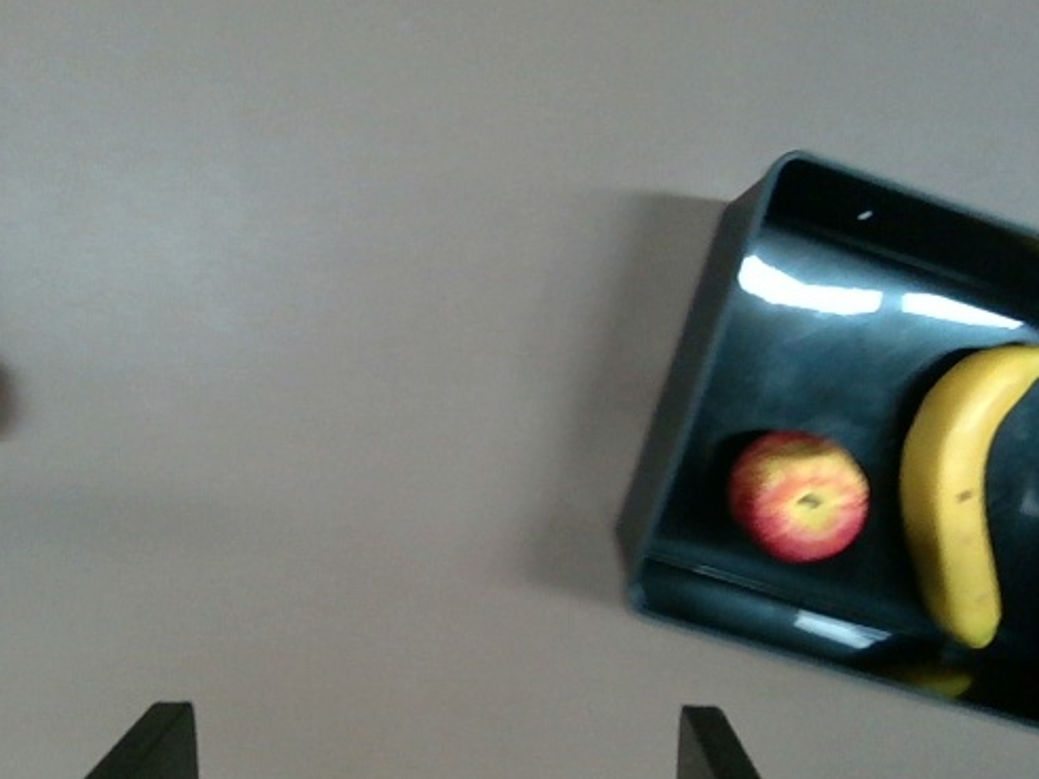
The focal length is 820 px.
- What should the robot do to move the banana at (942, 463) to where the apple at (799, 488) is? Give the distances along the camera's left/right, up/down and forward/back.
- Left: 9.5 cm, down: 1.3 cm and back: 2.9 cm.
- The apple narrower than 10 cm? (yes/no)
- Yes.
